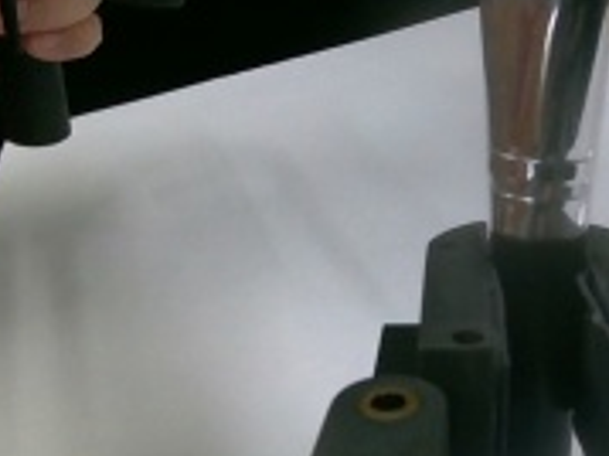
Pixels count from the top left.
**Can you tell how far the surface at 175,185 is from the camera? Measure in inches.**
Maybe 15.4in.

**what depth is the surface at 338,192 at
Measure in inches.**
Depth: 13.7in.

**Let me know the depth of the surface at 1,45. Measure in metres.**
About 0.300m.

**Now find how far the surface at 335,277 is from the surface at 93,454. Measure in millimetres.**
Around 103mm, point to point.

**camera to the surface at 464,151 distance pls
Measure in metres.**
Approximately 0.349m.

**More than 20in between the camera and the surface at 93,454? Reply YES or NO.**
NO

